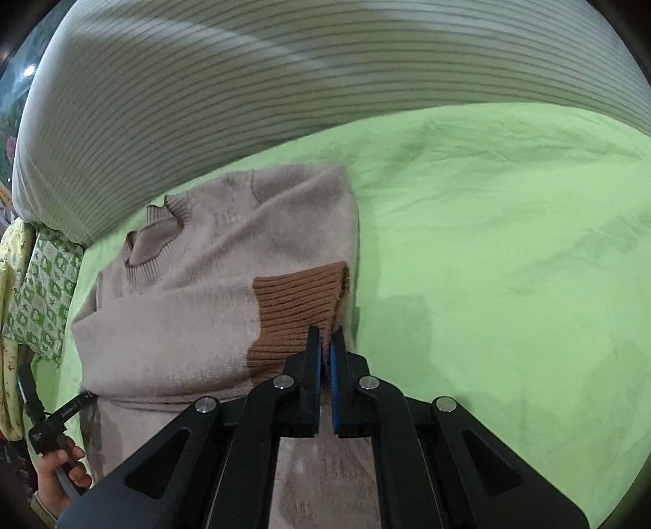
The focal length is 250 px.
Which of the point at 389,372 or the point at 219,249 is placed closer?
the point at 389,372

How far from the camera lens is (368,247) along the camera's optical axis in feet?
0.560

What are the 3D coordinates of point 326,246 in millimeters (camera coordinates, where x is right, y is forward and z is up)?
(1, 171, 18)

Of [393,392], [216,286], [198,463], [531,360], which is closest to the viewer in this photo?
[198,463]

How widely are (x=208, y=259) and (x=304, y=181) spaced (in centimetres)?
10.4

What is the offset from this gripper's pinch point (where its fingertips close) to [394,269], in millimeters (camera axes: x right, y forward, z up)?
(44, 29, 38)

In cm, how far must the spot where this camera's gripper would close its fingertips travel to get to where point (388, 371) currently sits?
4.2

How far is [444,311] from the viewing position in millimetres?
137

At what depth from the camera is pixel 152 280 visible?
0.722 ft

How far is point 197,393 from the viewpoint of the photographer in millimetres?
149

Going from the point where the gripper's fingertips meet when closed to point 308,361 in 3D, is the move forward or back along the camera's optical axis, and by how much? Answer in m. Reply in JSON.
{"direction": "back", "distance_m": 0.035}

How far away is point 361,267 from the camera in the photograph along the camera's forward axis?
0.166 m

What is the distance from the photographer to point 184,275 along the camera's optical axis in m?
0.199

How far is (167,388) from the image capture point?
150mm

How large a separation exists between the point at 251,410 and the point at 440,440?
56 mm

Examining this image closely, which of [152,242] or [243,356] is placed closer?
[243,356]

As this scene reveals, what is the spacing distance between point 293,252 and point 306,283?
4.1cm

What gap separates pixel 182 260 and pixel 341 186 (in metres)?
0.158

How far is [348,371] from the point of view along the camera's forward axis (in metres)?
0.089

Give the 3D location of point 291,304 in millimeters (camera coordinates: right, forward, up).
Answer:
(-19, 145, -18)

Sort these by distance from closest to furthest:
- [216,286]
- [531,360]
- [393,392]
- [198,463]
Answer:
[198,463]
[393,392]
[531,360]
[216,286]

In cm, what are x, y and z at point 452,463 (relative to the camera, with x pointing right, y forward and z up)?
(3.3, 4.4, -4.9)

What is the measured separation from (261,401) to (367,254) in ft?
0.403

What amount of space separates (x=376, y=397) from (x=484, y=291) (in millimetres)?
107

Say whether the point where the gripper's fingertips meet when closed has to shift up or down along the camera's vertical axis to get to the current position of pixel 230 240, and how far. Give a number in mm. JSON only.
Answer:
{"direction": "up", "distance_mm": 63}

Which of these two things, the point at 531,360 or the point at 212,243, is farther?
the point at 212,243

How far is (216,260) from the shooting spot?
19.7 centimetres
